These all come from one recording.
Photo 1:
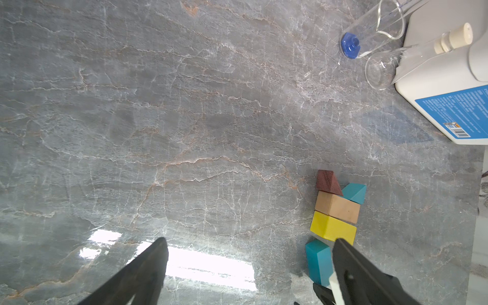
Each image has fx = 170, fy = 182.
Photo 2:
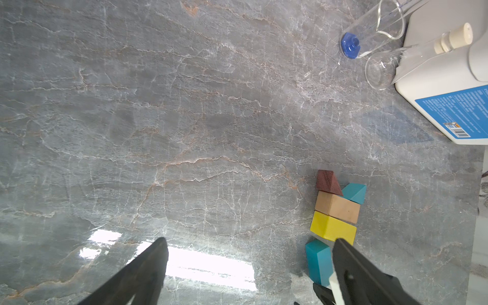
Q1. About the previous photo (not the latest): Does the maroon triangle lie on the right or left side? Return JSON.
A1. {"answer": "right"}

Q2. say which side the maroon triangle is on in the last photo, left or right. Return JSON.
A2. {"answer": "right"}

